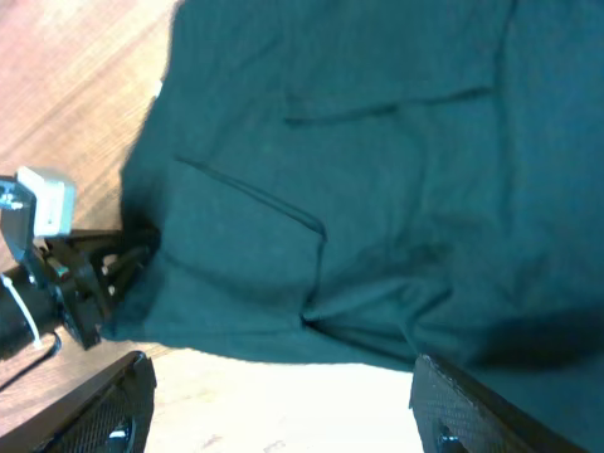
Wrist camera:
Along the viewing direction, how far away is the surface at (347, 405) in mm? 309 mm
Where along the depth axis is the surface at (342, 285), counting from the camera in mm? 306 mm
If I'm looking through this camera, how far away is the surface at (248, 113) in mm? 348 mm
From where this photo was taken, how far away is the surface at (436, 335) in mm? 278 mm
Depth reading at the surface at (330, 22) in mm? 322 mm
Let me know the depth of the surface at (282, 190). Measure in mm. 332 mm
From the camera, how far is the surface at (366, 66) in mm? 311 mm
